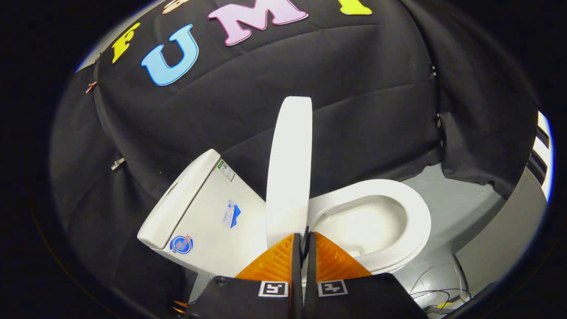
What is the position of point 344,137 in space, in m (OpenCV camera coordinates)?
(0.289, -0.121, 0.779)

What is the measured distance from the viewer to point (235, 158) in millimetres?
828

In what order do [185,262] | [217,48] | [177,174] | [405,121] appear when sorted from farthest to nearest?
[177,174] → [405,121] → [217,48] → [185,262]

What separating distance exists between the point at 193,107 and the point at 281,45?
49.3 centimetres

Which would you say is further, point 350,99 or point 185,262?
point 350,99

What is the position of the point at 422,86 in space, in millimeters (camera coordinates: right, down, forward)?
(740, -476, 607)

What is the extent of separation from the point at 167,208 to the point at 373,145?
0.916 metres

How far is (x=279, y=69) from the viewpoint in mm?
607

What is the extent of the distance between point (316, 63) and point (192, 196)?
69.6cm

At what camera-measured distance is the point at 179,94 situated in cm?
63.1

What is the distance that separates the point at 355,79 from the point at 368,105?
0.519 ft

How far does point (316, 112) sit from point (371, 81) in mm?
316

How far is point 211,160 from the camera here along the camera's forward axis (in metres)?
0.494

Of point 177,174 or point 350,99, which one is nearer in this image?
point 350,99

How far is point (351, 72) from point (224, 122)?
61.9 cm

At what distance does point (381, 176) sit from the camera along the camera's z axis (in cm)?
94.0

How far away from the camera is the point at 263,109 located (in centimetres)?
70.3

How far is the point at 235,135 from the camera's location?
29.95 inches

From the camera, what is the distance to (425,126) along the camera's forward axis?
747mm

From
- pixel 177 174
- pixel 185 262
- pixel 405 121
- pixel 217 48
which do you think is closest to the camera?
pixel 185 262

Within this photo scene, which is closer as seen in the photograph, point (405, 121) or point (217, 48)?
point (217, 48)

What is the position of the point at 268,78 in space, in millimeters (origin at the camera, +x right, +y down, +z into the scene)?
(-69, -384, 627)

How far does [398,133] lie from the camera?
77.3cm
